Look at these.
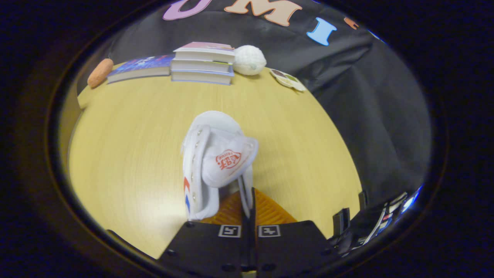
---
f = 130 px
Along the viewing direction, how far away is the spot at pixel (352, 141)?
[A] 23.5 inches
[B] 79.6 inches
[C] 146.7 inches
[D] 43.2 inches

[A] 23.5 inches

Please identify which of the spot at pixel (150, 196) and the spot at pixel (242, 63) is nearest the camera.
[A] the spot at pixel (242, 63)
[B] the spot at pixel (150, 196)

[B] the spot at pixel (150, 196)

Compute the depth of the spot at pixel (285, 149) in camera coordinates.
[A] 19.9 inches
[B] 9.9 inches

[B] 9.9 inches

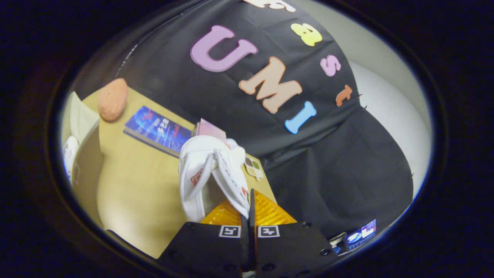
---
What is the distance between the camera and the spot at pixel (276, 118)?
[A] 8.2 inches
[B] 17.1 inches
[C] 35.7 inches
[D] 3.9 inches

[C] 35.7 inches

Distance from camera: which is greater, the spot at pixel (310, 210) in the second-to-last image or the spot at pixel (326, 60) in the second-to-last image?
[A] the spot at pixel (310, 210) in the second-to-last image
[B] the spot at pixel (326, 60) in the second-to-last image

[B] the spot at pixel (326, 60) in the second-to-last image

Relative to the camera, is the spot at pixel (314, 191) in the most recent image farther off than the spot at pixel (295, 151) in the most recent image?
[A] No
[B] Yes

[A] No

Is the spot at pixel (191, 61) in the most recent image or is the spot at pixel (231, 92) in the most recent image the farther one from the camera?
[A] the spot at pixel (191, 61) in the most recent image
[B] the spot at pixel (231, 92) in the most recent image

[B] the spot at pixel (231, 92) in the most recent image

